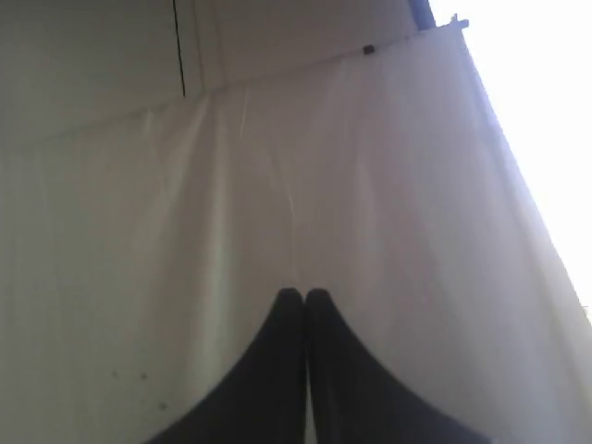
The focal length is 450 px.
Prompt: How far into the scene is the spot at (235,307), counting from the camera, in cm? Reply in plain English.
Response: The camera sees the spot at (235,307) at a depth of 37.5 cm.

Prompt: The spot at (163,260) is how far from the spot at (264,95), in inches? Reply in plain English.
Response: Between the spot at (264,95) and the spot at (163,260), the distance is 7.6 in.

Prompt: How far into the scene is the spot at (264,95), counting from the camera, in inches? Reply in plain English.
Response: Relative to the camera, the spot at (264,95) sits at a depth of 18.4 in.

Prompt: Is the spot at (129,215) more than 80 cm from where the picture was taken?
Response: Nope

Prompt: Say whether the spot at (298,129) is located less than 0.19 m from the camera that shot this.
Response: Nope

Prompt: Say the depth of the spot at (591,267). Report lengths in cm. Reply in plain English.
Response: Along the camera's viewing axis, the spot at (591,267) is 34.6 cm out.

